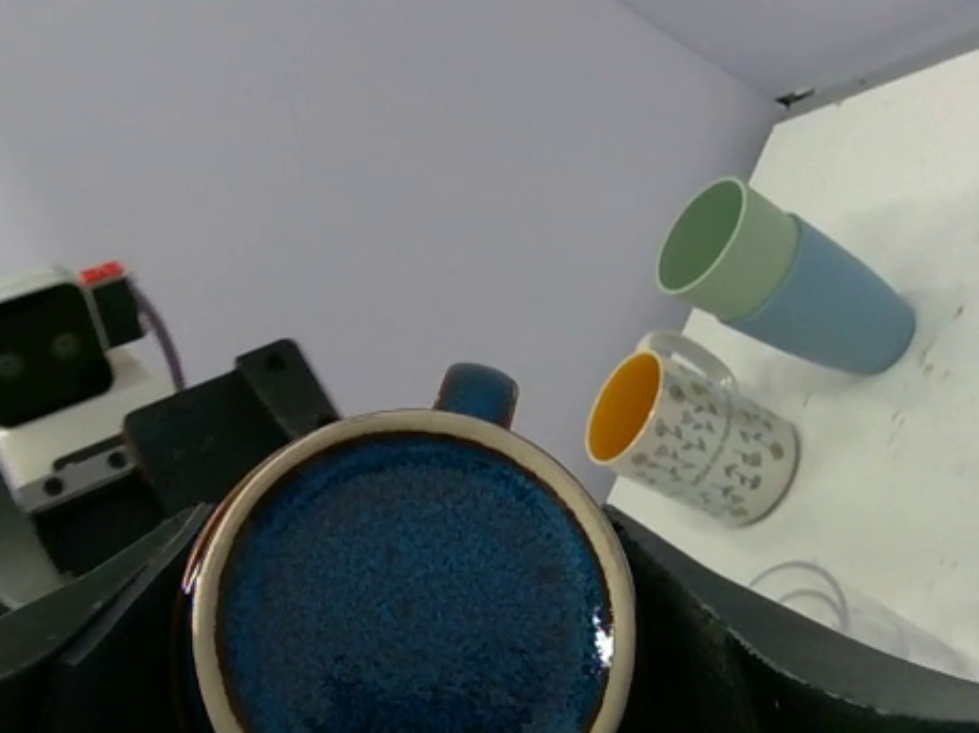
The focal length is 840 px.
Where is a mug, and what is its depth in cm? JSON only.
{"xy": [674, 428], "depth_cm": 54.3}
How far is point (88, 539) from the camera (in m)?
0.232
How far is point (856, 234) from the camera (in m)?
0.618
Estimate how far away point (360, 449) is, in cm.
11.1
